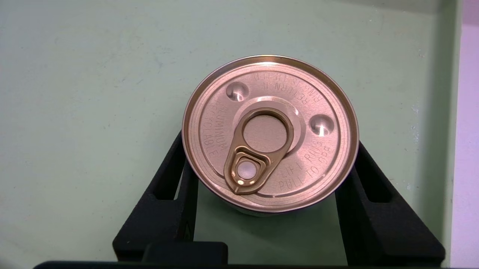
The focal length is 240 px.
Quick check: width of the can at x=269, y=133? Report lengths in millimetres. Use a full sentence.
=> In reality, the can at x=269, y=133 is 66 mm wide.
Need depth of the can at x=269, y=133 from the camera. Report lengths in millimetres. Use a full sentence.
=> From the lens, the can at x=269, y=133 is about 94 mm away.
